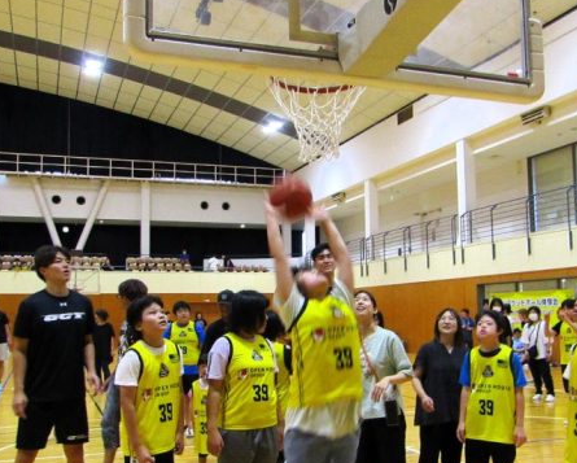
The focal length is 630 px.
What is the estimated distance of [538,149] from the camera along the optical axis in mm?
17953

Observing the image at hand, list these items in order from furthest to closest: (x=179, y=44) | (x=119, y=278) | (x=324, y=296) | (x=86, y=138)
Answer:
1. (x=86, y=138)
2. (x=119, y=278)
3. (x=179, y=44)
4. (x=324, y=296)

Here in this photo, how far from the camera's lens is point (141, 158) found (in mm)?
28460

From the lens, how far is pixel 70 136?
90.8ft

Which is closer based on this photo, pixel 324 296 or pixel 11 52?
pixel 324 296

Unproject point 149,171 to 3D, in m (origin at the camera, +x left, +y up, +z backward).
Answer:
(6.14, 2.63, -28.38)

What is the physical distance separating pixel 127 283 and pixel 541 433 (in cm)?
518

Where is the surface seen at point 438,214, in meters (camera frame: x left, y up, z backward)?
(-5.58, 0.62, -22.99)

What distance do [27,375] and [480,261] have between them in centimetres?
1450

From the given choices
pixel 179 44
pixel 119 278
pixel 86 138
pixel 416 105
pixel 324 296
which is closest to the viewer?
pixel 324 296

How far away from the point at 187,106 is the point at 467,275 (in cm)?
1343

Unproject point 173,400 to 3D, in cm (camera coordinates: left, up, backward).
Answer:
(66, -98, -361)

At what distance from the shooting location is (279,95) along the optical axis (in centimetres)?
1058

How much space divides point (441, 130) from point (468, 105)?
1.36 metres

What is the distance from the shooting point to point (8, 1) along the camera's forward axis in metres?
19.3

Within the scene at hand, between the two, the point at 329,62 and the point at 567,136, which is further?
the point at 567,136

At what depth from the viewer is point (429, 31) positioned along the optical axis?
4212 millimetres

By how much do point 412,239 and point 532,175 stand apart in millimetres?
6268

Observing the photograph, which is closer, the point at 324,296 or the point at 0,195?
the point at 324,296

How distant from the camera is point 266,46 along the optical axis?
15.6 feet

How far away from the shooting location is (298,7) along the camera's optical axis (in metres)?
4.83

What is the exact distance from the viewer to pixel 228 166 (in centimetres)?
2855

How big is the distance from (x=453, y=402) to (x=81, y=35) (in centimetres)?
1948
